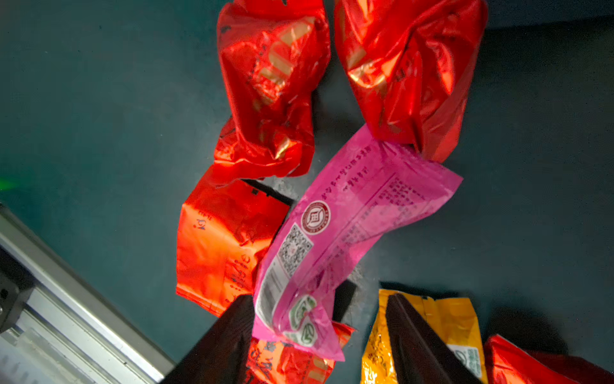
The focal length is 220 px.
* **fingertip centering move for the yellow sachet:** Right 7.8 cm and down 2.9 cm
* **fingertip plane to the yellow sachet:** 2.0 cm
